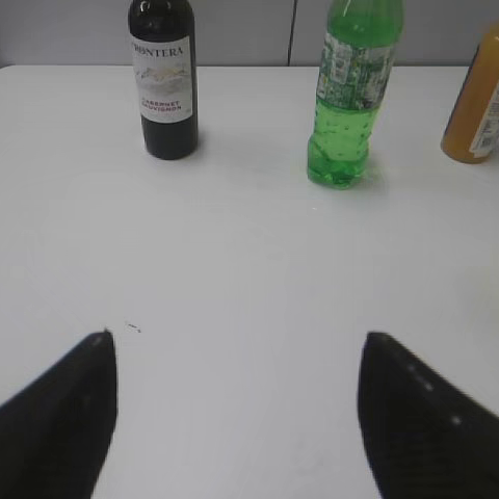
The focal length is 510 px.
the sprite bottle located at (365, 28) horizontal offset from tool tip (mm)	104 to the right
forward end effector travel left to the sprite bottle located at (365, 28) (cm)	33.3
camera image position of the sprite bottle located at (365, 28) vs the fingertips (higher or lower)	higher
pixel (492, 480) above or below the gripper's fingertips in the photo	below
